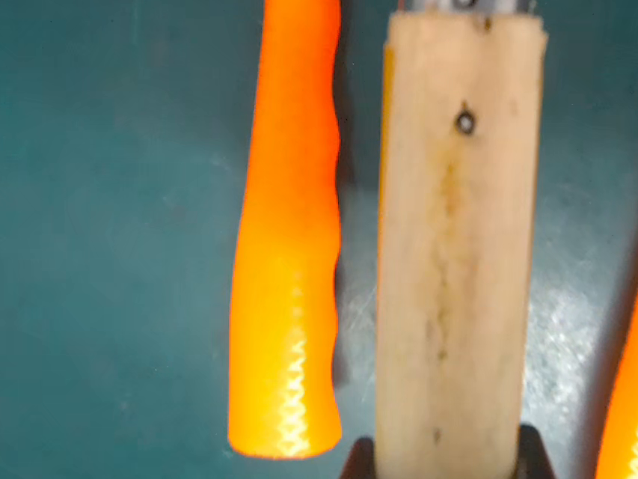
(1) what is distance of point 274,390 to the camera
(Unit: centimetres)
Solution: approximately 14.6 cm
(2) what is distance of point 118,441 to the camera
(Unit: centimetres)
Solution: approximately 19.2 cm
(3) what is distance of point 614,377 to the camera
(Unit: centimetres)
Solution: approximately 14.6 cm
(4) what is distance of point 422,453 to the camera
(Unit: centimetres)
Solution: approximately 7.5 cm
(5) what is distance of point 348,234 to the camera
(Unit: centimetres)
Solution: approximately 15.0 cm
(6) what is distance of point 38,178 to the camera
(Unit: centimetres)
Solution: approximately 16.5 cm
